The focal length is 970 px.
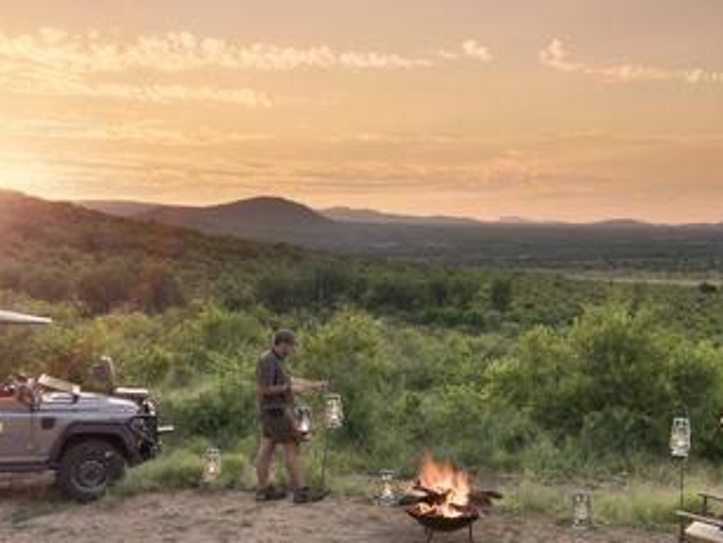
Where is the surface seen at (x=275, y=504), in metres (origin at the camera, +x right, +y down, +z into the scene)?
(-0.98, 2.82, 12.08)

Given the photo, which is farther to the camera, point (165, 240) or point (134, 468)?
point (165, 240)

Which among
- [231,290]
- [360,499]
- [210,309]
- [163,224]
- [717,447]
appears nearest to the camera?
[360,499]

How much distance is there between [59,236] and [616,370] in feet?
146

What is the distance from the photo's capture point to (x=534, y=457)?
15133 millimetres

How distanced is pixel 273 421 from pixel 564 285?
45.9 metres

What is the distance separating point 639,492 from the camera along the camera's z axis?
12713 millimetres

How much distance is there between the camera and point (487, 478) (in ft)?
46.3

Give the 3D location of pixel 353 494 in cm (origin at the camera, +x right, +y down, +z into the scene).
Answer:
(-6, 281, 1237)

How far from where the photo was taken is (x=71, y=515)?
38.9 ft

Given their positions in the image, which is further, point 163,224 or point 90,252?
point 163,224

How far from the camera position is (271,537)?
426 inches

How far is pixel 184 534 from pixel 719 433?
978 cm

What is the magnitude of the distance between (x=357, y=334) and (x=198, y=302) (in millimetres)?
18614

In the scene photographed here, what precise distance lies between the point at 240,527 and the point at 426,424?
602cm

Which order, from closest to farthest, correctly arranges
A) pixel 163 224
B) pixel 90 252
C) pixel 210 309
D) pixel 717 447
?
pixel 717 447, pixel 210 309, pixel 90 252, pixel 163 224

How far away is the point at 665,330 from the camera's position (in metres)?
17.9

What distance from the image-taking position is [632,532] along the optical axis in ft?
35.0

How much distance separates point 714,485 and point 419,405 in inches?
237

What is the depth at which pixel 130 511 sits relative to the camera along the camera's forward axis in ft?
39.5

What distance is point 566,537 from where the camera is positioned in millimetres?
10551

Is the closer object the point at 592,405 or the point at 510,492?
the point at 510,492

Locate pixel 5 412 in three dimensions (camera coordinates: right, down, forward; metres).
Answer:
(-3.95, 1.61, 11.98)
